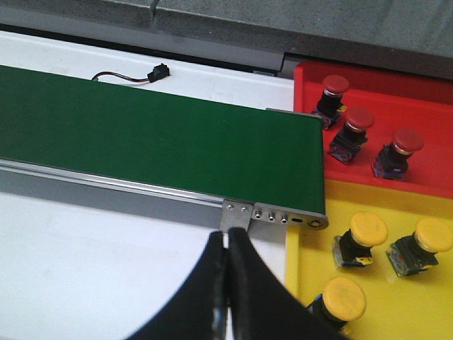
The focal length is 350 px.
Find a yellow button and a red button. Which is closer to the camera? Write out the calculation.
Yellow button: at (343, 297), depth ≈ 30.8 cm
Red button: at (337, 84), depth ≈ 49.7 cm
Comparison: 30.8 < 49.7
Closer: yellow button
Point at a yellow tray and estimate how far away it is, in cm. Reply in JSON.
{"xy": [409, 307], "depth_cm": 38.1}
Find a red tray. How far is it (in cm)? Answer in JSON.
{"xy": [414, 102], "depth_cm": 60.4}
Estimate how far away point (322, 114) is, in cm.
53.0
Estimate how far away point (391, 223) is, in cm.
44.7
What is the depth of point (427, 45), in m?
0.553
